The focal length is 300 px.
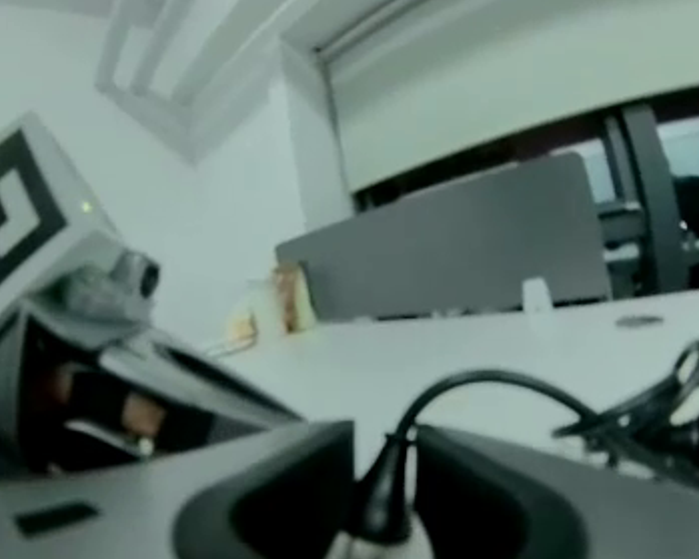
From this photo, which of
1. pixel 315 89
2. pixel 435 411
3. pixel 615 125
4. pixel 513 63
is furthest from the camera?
pixel 315 89

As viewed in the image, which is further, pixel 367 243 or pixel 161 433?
pixel 367 243

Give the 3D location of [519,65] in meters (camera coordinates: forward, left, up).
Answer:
(0.626, -0.440, 0.577)

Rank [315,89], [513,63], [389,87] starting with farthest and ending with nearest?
[315,89] → [389,87] → [513,63]

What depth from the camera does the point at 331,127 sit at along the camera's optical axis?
1.064m

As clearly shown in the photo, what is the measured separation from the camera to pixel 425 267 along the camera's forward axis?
586 millimetres

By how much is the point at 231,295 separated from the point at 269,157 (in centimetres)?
62.4

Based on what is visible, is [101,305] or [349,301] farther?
[349,301]

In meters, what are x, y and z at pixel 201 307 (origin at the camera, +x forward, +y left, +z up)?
(1.403, 0.720, -0.134)

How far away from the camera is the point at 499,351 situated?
342 millimetres

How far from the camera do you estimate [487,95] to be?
2.298ft

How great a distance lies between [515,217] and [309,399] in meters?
0.426

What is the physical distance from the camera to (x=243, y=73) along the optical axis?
1105mm

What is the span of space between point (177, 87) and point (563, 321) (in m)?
1.861

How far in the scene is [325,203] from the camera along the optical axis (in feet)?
3.267

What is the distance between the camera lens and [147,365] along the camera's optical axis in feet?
0.352

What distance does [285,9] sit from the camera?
898 mm

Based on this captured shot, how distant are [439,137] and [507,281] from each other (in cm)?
54.4

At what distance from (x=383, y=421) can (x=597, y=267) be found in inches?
16.02

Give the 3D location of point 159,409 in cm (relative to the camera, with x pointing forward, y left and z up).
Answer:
(9.6, 7.0, -4.6)

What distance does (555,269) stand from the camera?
1.395 feet

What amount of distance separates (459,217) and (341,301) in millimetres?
363
